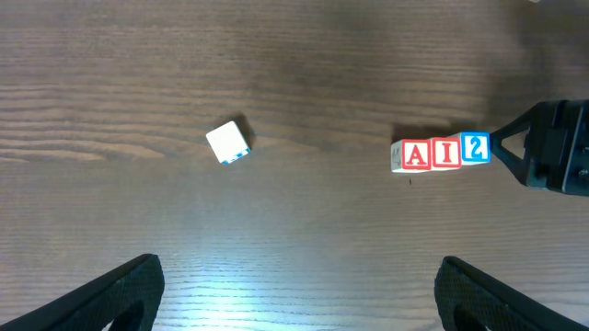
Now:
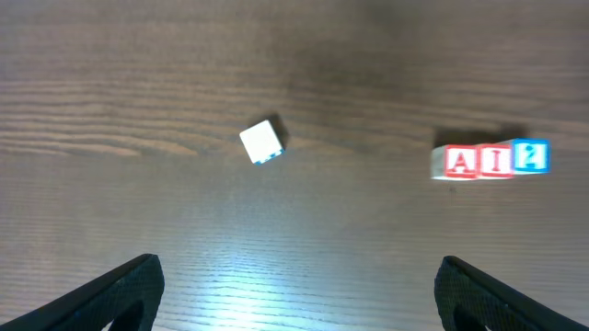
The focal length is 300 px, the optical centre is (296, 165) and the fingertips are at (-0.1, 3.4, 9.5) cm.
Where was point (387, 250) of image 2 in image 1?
[353, 241]
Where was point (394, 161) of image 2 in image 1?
[355, 156]
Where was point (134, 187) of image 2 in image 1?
[99, 192]
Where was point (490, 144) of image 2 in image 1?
[440, 138]
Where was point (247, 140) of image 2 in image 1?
[213, 141]
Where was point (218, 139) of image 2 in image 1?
[185, 141]
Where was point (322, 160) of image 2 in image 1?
[287, 158]
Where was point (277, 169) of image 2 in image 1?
[244, 168]
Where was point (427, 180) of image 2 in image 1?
[387, 173]
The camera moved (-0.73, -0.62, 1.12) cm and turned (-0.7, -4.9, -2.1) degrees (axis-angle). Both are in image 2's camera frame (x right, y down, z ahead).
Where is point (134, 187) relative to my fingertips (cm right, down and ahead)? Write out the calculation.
Match in image 1: (99, 192)
Lens distortion: small
Corrected for the turn = (99, 192) rotated by (0.7, 4.9, 2.1) degrees = (133, 181)
Disparity in y = 181 - 187 = -6 px, too small to triangulate
Depth by eye ≈ 30.5 cm
Right of the camera = (x - centre x) * depth / focal length = (134 - 296) * 30.5 / 300 = -16.5 cm
Down from the camera = (y - centre y) * depth / focal length = (187 - 165) * 30.5 / 300 = 2.2 cm
Offset = (right, down, depth) - fingertips = (-16.5, 2.2, 30.5) - (-0.1, 3.4, 9.5) = (-16.4, -1.2, 21.0) cm
Is that point where the fingertips would close? no
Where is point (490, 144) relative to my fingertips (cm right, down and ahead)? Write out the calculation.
Match in image 1: (440, 138)
Lens distortion: small
Corrected for the turn = (440, 138) rotated by (0.7, 4.9, 2.1) degrees = (474, 139)
Disparity in x = 474 - 490 = -16 px
Pixels from centre = 474 - 296 = 178 px
Depth = (focal length * move right - pixels from centre * move ahead) / disparity = (300 * (-0.73) - 178 * 1.12) / (-16) = (-219 - 199.36) / (-16) = -418.36 / (-16) = 26.1 cm
Right of the camera = (x - centre x) * depth / focal length = (490 - 296) * 26.1 / 300 = 16.9 cm
Down from the camera = (y - centre y) * depth / focal length = (144 - 165) * 26.1 / 300 = -1.8 cm
Offset = (right, down, depth) - fingertips = (16.9, -1.8, 26.1) - (-0.1, 3.4, 9.5) = (17.0, -5.2, 16.6) cm
Is that point where the fingertips would close? no
